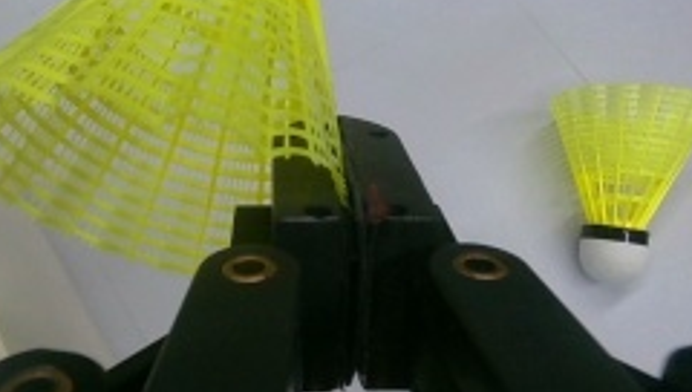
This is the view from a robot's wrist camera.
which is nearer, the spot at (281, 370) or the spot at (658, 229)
The spot at (281, 370)
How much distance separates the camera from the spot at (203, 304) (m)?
0.070 m
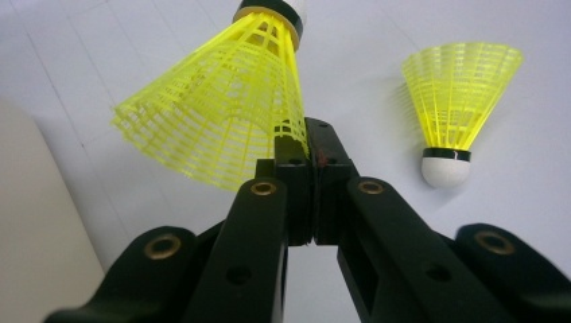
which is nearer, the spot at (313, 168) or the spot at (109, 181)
The spot at (313, 168)
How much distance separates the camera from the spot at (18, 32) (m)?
0.214 m
